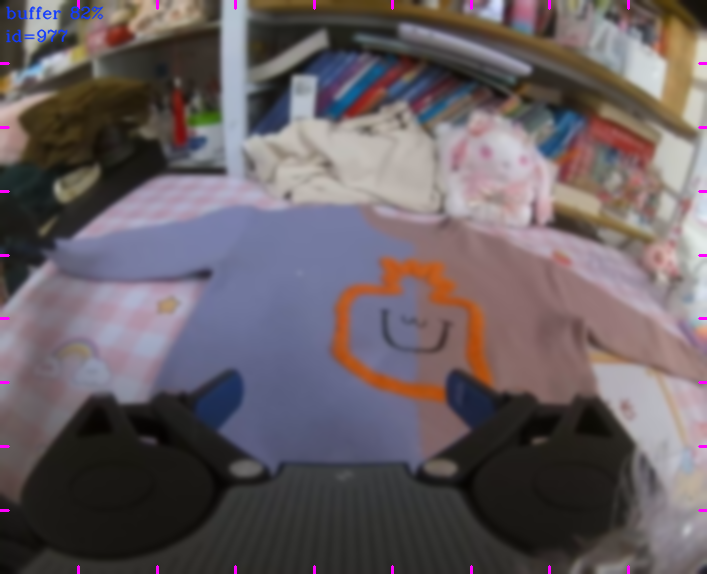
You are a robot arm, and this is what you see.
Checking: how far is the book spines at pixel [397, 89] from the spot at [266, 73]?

approximately 23.1 cm

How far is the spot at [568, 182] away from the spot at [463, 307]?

approximately 45.2 cm

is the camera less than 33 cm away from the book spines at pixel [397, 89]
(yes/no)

no

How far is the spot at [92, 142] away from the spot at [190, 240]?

approximately 32.0 cm

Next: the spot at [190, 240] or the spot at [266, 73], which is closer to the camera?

the spot at [190, 240]

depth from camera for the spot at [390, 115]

approximately 50.4 cm

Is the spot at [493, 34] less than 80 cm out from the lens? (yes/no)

yes

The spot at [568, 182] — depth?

approximately 51.5 cm

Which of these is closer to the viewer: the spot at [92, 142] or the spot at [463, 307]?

the spot at [463, 307]

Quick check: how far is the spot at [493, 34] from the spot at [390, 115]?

approximately 23.8 cm

